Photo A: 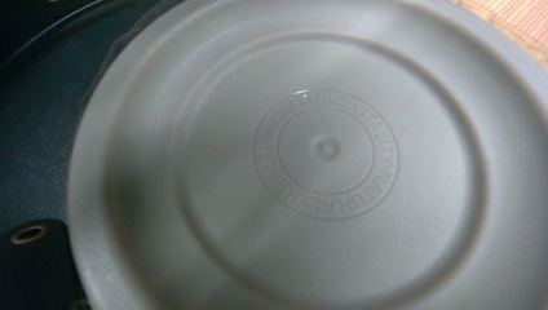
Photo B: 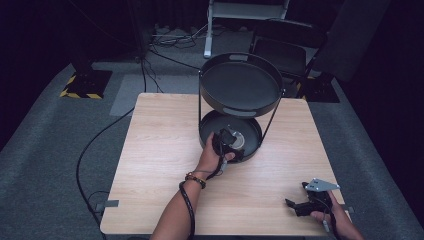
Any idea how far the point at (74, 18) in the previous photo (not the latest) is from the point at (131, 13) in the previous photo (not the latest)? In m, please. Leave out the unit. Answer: 0.036
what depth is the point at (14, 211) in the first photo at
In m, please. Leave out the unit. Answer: 0.127
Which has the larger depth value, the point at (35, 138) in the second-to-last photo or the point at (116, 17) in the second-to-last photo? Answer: point at (116, 17) in the second-to-last photo
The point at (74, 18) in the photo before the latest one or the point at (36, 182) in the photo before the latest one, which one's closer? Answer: point at (36, 182) in the photo before the latest one
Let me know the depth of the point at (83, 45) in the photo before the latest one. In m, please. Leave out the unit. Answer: 0.170
